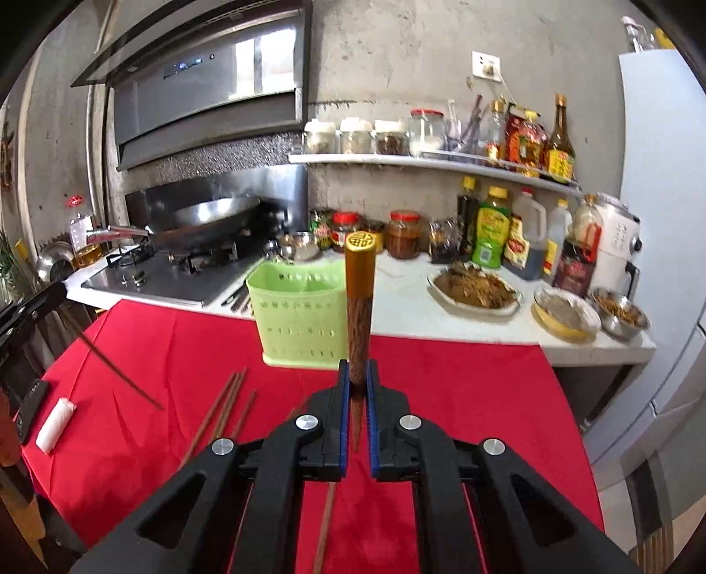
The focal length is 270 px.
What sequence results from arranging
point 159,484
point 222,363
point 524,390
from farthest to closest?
point 222,363 → point 524,390 → point 159,484

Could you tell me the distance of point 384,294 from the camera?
593 millimetres

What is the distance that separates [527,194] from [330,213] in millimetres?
593

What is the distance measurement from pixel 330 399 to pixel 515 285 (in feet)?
2.352

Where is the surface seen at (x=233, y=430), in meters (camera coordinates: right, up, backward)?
(-0.153, -0.160, -0.287)

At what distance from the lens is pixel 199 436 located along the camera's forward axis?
26.9 cm

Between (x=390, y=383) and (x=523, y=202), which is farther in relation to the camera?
(x=523, y=202)

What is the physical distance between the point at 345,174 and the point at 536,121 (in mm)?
582

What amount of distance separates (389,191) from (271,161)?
1.259 ft

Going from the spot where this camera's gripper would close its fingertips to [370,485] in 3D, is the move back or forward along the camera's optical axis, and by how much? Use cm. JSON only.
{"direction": "forward", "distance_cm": 11.1}

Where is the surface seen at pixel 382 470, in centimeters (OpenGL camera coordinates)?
(0.7, -4.4, -6.0)

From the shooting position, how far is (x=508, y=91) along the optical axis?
51.6 centimetres

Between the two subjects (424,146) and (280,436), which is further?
(424,146)

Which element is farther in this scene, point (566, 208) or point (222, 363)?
point (566, 208)

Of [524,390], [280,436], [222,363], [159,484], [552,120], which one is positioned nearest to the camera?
[280,436]

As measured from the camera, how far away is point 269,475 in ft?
0.165

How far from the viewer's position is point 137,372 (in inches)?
13.49

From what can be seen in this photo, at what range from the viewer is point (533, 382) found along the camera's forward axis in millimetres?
352

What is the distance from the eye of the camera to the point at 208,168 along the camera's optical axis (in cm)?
77.1

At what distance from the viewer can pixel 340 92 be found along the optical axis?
0.611 meters

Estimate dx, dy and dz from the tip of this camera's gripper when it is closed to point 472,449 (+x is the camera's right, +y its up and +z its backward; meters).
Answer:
(0.032, -0.005, 0.066)

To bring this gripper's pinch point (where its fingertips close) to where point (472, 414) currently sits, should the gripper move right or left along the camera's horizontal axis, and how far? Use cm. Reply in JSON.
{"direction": "right", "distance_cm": 15.3}

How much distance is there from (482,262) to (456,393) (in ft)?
1.685

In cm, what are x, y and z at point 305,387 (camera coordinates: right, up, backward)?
(-7.1, -12.0, -36.0)

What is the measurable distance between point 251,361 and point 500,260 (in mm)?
711

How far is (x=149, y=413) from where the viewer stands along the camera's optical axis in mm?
283

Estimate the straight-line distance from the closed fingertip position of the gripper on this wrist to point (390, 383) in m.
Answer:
0.258
